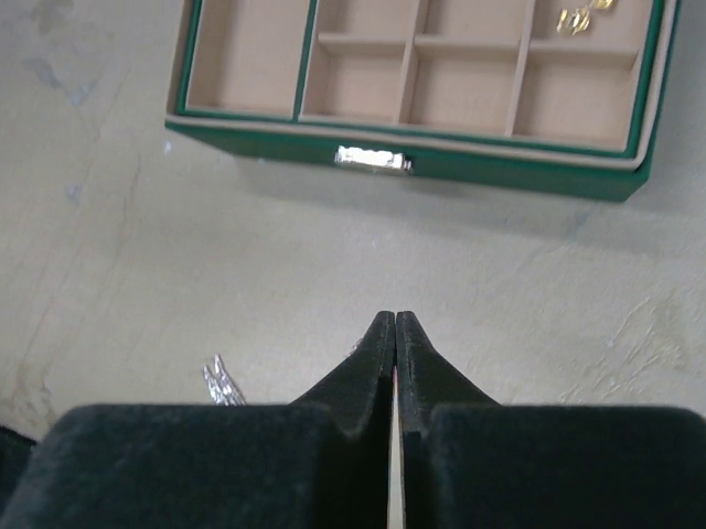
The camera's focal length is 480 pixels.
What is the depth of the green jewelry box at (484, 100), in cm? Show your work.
Real size ≈ 22.4 cm
Edge pixels: (168, 100), (661, 100)
Size in pixels = 661 - 168 = 493 px
Distance from the camera = focal length * real size / size in pixels = 480 * 22.4 / 493 = 21.8 cm
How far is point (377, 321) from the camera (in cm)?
13.2
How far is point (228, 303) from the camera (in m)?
0.298
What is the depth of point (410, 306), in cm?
26.7
